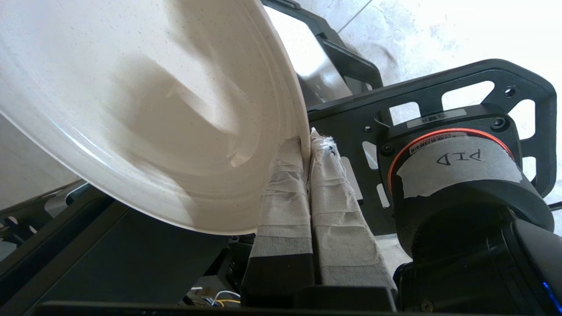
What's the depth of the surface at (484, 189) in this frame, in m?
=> 0.175 meters
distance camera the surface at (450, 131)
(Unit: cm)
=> 21.9 centimeters
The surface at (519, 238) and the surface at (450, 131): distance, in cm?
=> 9.8 centimeters
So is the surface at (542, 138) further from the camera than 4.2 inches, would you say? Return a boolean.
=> true
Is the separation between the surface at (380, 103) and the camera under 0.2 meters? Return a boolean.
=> false
